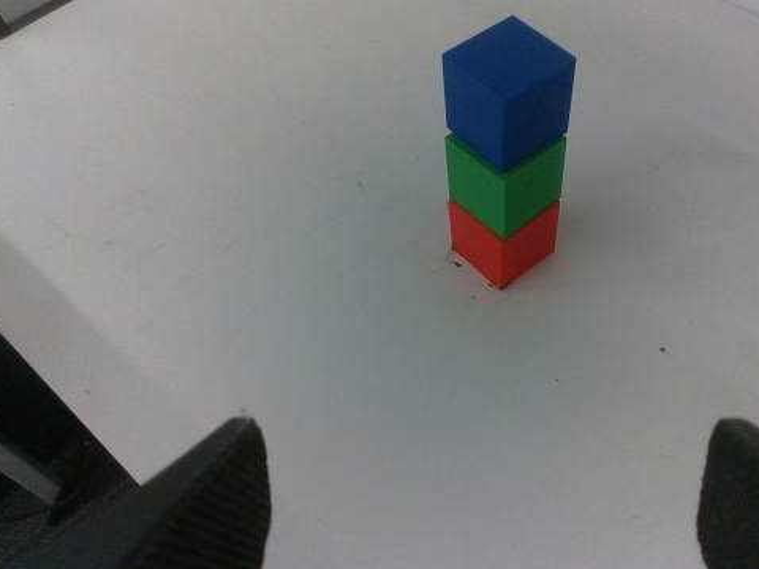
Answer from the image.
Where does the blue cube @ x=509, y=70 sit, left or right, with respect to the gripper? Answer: Right.
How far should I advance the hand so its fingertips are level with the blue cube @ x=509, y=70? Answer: 26.9 cm.
